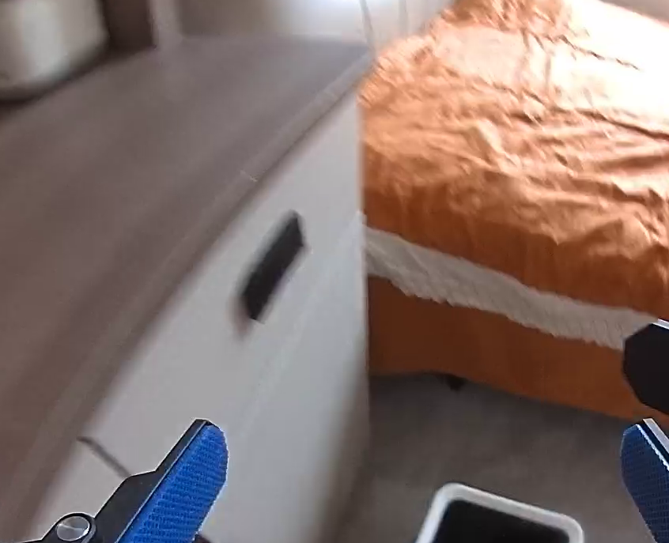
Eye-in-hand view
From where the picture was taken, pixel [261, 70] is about 31 centimeters away.
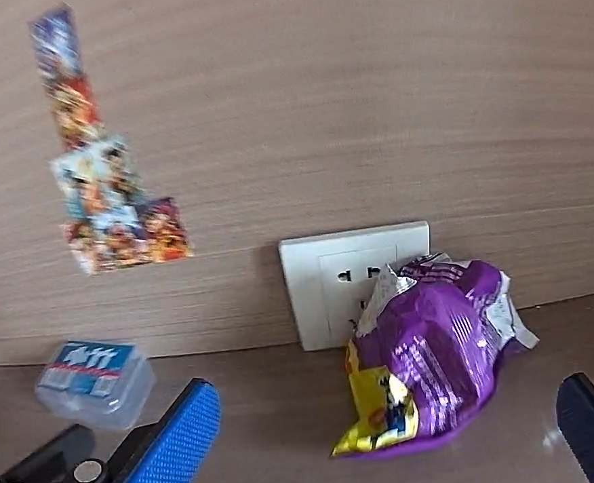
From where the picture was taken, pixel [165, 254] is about 24 centimeters away.
